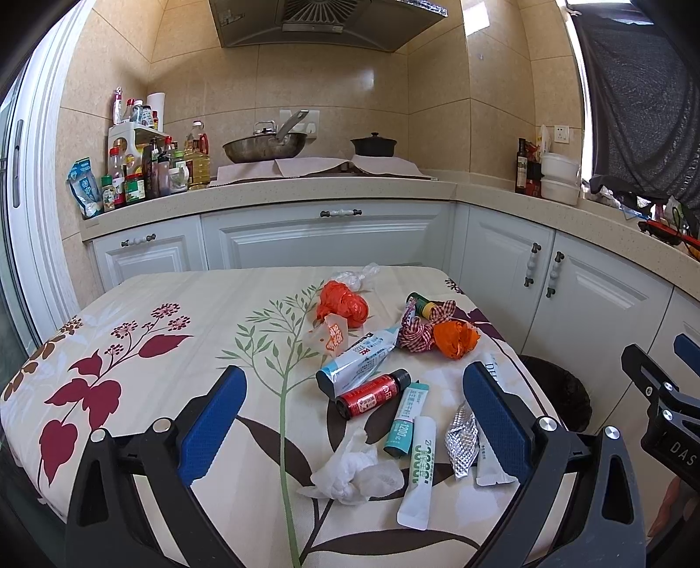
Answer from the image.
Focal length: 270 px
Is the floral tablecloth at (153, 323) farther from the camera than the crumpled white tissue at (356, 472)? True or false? True
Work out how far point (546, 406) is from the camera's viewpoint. ~19.8cm
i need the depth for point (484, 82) ~71.8cm
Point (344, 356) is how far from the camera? ~24.3cm
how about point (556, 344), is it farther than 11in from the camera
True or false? True
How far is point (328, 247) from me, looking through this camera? ~76.0cm
